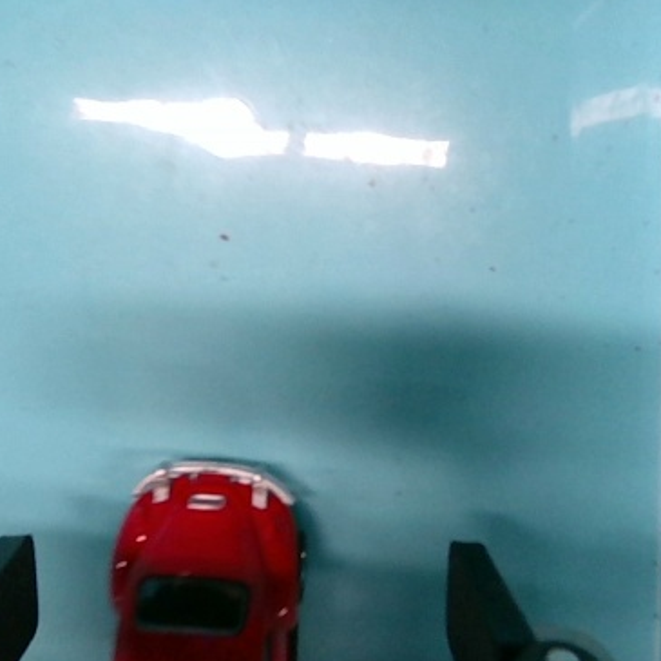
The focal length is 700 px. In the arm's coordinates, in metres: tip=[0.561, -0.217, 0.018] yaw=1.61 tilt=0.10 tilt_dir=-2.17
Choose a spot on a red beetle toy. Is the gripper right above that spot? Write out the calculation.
Red beetle toy: at (203, 598)
Spot straight below the gripper: (248, 558)
Error right in the picture ≈ -0.008 m
Error up in the picture ≈ -0.004 m
Picture right, in the arm's axes = (cos(yaw), sin(yaw)) = (cos(1.61), sin(1.61)) = (-0.039, 0.999)
Picture up, in the arm's axes = (-sin(yaw), cos(yaw)) = (-0.999, -0.039)
Move = error right × picture right + error up × picture up = -0.008 × (-0.039, 0.999) + (-0.004) × (-0.999, -0.039) = (0.004, -0.008) m
Target = tip + move = (0.561, -0.217) + (0.004, -0.008) = (0.565, -0.225) m
Length of the move = √(0.004² + (-0.008)²) = 0.009 m
Lined up (within 0.02 m)? 0.009 < 0.02, so yes
